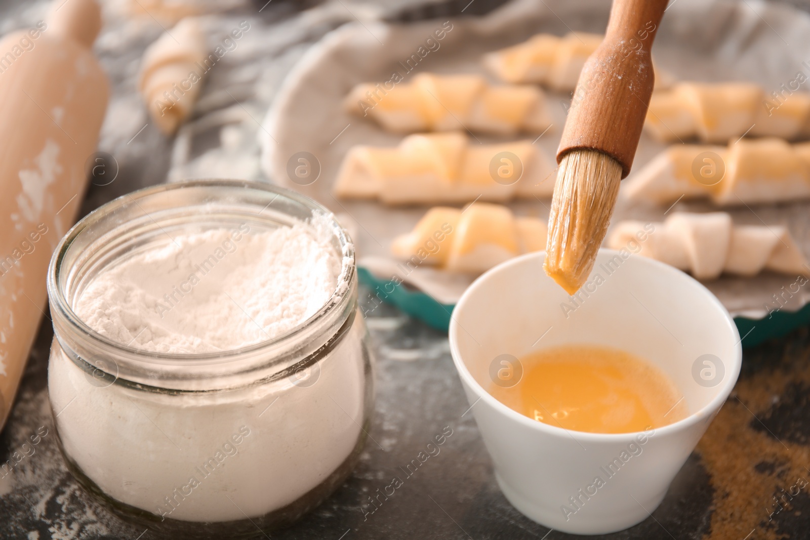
Let me check the distance from the raw croissant dough located at (x=445, y=171) to the brush bristles located at (x=580, y=214). Answer in cm.
=> About 17.9 centimetres.
Need to know the nearer one: the raw croissant dough located at (x=445, y=171) or the jar rim located at (x=205, y=356).
=> The jar rim.
What is the longest measurement of the brush bristles, in cm?
=> About 4.0 centimetres.
Let me know the length of the jar rim located at (x=205, y=356). Answer in cm.
=> About 8.8 centimetres.
